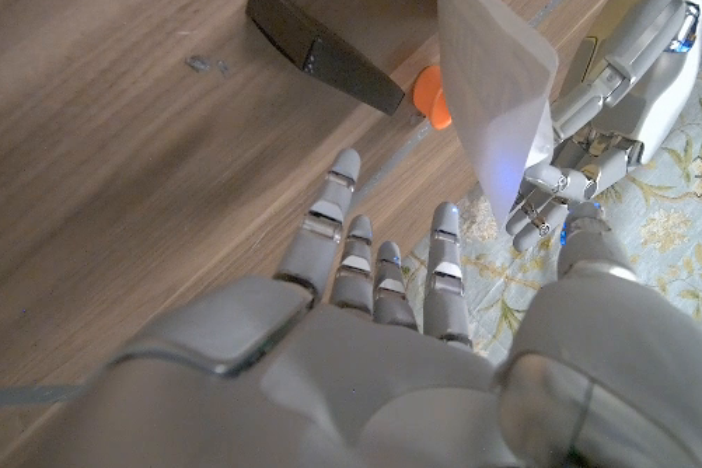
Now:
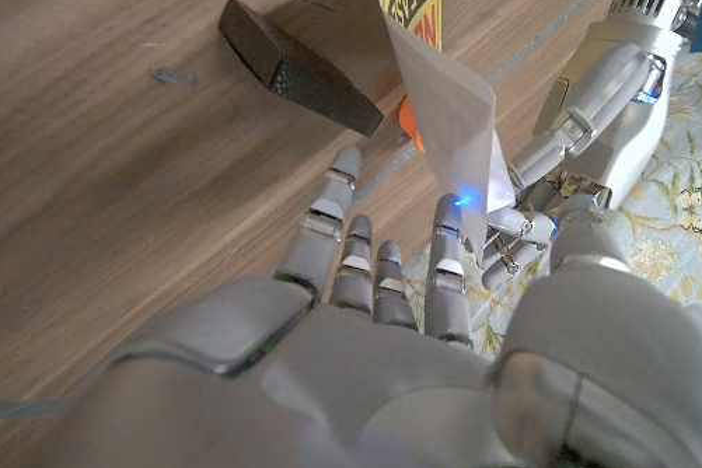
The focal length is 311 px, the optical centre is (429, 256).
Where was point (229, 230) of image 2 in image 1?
[256, 215]
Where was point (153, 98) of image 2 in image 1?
[188, 86]
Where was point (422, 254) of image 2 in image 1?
hidden
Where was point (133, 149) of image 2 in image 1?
[171, 137]
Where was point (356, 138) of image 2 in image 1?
[373, 119]
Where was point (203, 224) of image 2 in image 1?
[234, 210]
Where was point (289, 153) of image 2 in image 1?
[311, 136]
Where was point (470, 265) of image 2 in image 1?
[482, 244]
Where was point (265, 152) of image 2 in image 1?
[289, 136]
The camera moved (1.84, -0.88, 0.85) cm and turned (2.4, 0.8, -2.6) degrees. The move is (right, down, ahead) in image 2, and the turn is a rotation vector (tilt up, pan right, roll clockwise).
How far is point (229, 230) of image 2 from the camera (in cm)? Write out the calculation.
In image 1: (256, 215)
Lens distortion: small
With the camera's turn undone = (256, 215) rotated by (-2.4, -0.8, 2.6) degrees = (253, 220)
Disparity in x = 253 - 229 = 24 px
Pixels from centre = 253 - 429 = -176 px
Depth = (focal length * move right - pixels from centre * move ahead) / disparity = (311 * 1.84 - (-176) * 0.85) / 24 = (572.24 - (-149.6)) / 24 = 721.84 / 24 = 30.1 cm
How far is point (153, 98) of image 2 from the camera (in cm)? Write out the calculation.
In image 1: (188, 86)
Lens distortion: small, but non-square pixels can throw off triangulation
Estimated depth ~ 19.4 cm
